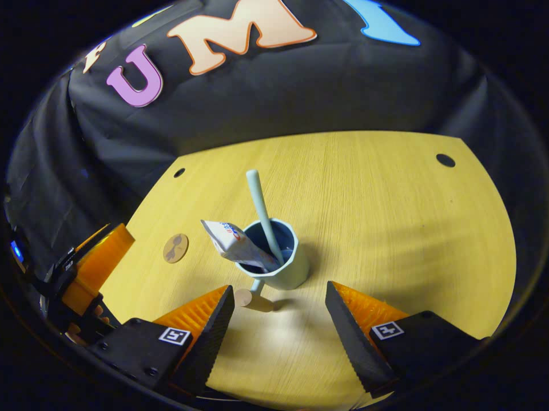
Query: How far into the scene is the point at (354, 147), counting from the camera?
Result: 422 millimeters
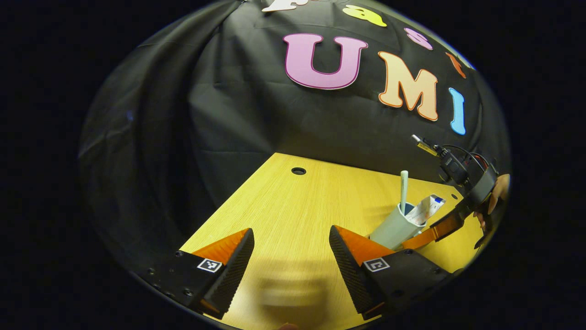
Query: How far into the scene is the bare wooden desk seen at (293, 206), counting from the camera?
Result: 349 millimeters
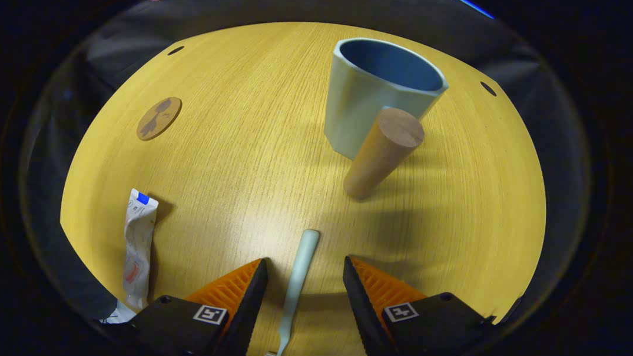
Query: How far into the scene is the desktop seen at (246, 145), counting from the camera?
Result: 177 millimeters
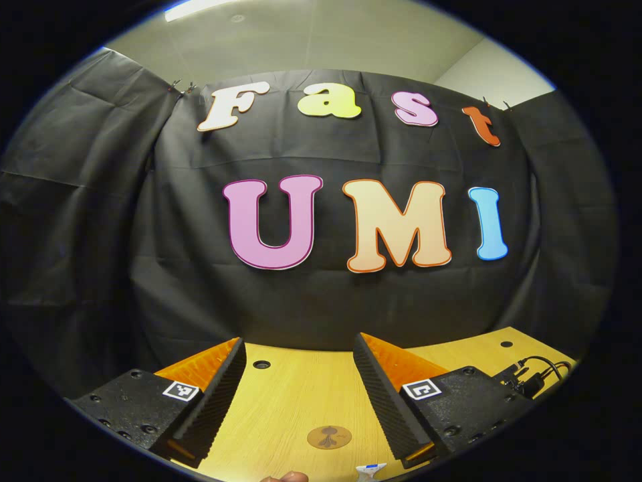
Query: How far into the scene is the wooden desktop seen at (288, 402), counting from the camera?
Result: 352 millimeters
